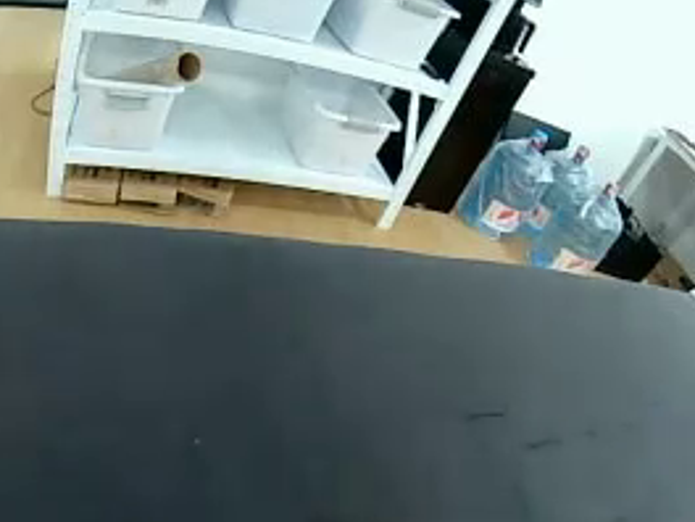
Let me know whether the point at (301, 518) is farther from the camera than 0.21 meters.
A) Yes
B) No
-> A
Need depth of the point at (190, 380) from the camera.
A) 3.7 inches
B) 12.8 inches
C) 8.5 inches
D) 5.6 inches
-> B
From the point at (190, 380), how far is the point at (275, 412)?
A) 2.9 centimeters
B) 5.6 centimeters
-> B
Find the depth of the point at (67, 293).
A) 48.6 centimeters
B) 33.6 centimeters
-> B
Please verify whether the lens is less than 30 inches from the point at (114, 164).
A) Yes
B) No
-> B
